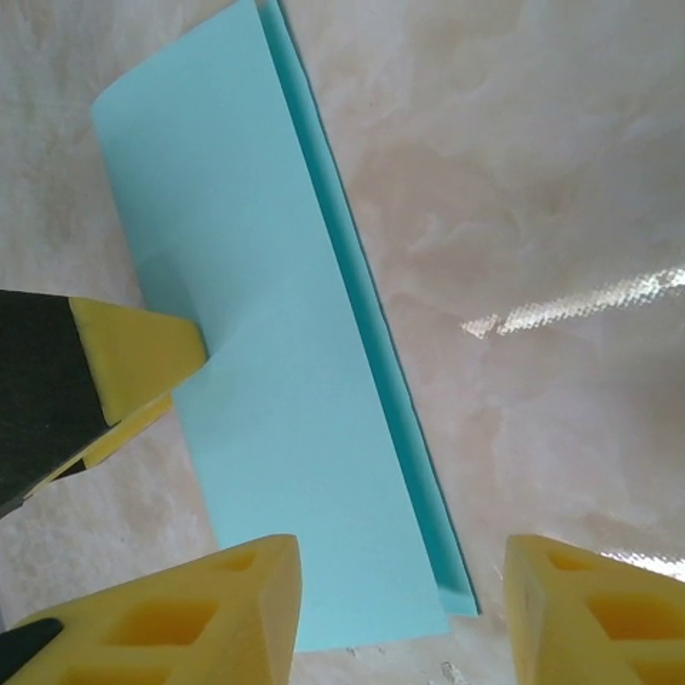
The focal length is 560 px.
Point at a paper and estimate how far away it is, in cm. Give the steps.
Pixel: (283, 417)
Edge pixels: (175, 43), (369, 643)
Apparent size = √((369 - 175)² + (643 - 43)²) = 631 px
True size ≈ 22.2 cm
Depth = focal length · true size / apparent size = 560 · 22.2 / 631 = 19.7 cm
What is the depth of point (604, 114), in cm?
11.2
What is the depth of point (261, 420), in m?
0.207
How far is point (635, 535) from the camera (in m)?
0.124
